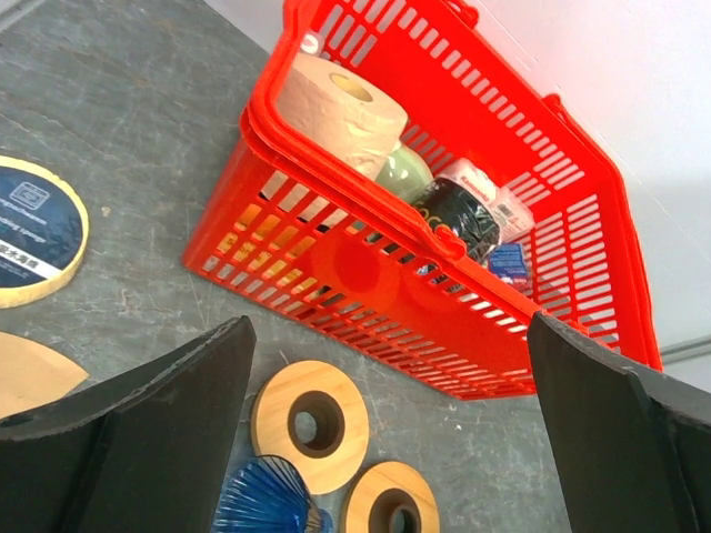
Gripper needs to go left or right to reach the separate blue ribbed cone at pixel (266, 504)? left
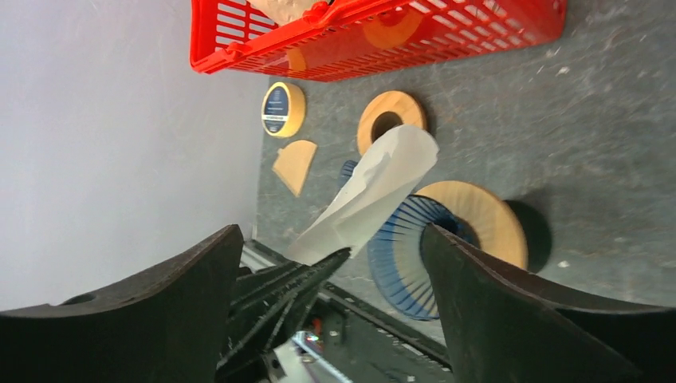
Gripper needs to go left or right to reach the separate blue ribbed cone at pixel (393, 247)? right
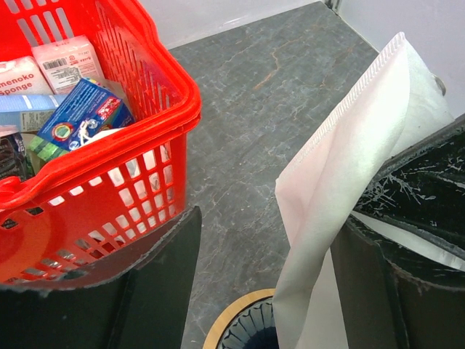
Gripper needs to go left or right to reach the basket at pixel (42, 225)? left
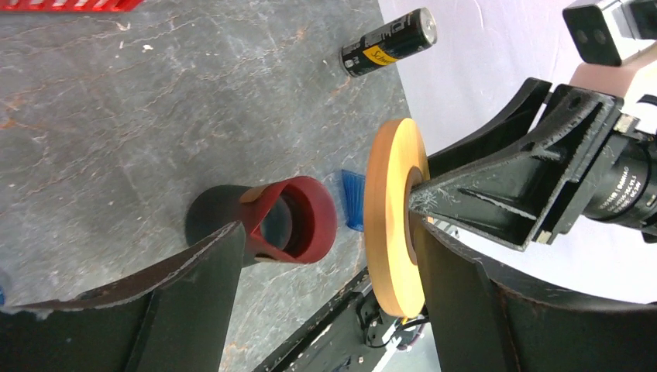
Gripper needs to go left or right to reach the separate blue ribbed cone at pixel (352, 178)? right
